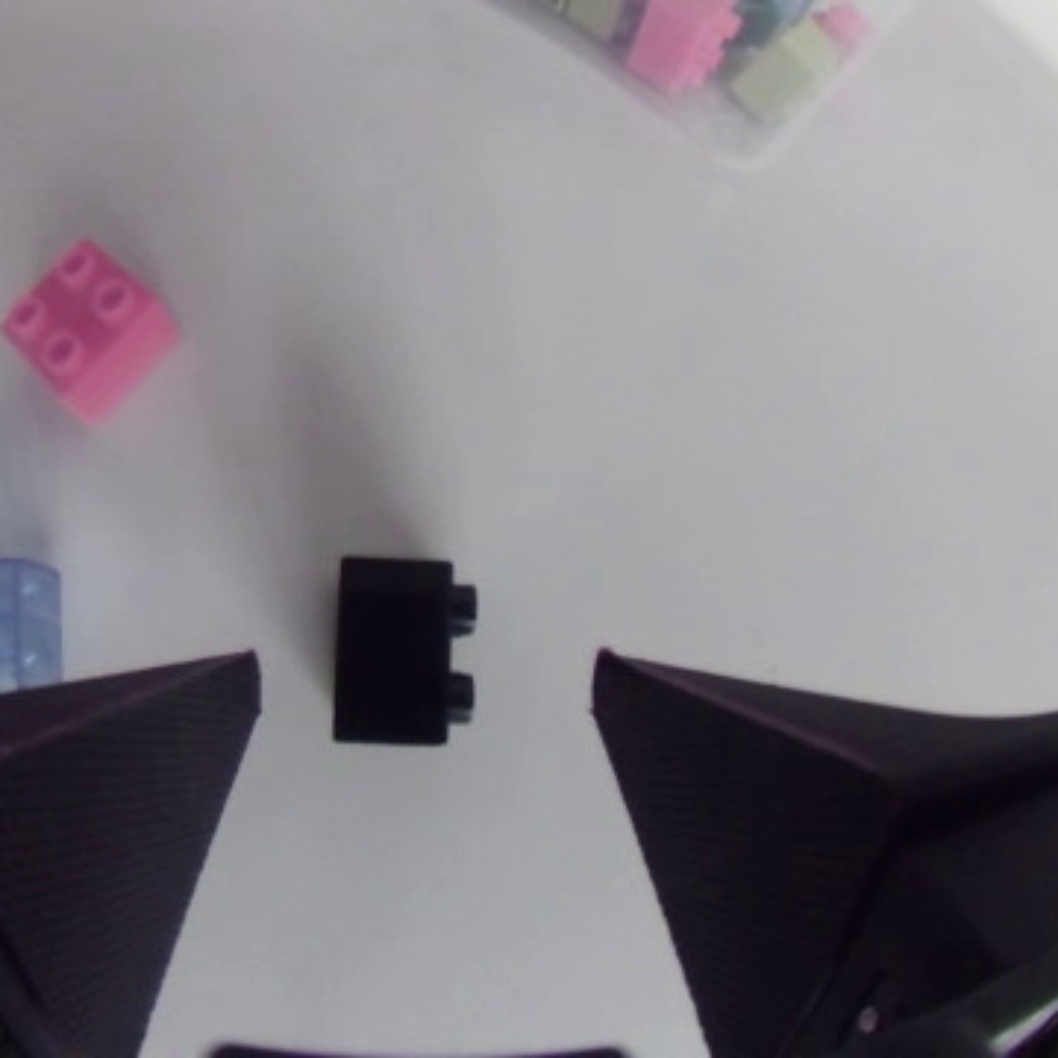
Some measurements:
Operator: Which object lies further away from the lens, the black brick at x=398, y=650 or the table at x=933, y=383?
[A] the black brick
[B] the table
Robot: [B] the table
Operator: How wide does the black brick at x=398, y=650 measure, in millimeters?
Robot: 19 mm
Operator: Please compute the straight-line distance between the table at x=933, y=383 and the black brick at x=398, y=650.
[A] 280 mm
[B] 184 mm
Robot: [B] 184 mm
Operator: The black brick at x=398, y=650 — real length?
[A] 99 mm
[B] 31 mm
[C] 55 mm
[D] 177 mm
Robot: [B] 31 mm
